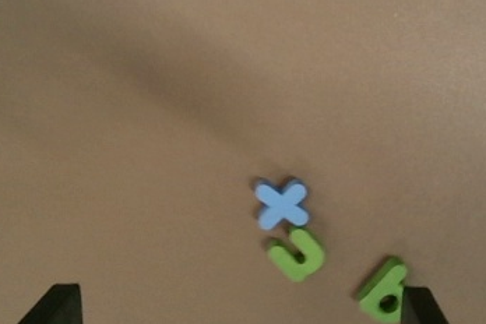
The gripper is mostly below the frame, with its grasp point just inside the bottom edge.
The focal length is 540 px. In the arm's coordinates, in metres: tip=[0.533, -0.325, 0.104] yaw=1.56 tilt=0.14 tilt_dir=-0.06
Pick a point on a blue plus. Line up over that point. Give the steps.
Blue plus: pixel (281, 203)
Spot straight below the gripper: (255, 191)
Gap right in the picture ≈ 0.012 m
Gap up in the picture ≈ -0.006 m
Picture right, in the arm's axes = (cos(yaw), sin(yaw)) = (cos(1.56), sin(1.56)) = (0.011, 1.000)
Picture up, in the arm's axes = (-sin(yaw), cos(yaw)) = (-1.000, 0.011)
Move = gap right × picture right + gap up × picture up = 0.012 × (0.011, 1.000) + (-0.006) × (-1.000, 0.011) = (0.006, 0.012) m
New position = tip + move = (0.533, -0.325) + (0.006, 0.012) = (0.539, -0.313) m
Distance to move = √(0.006² + 0.012²) = 0.013 m
Lined up already (within 0.02 m)? 0.013 < 0.02, so yes
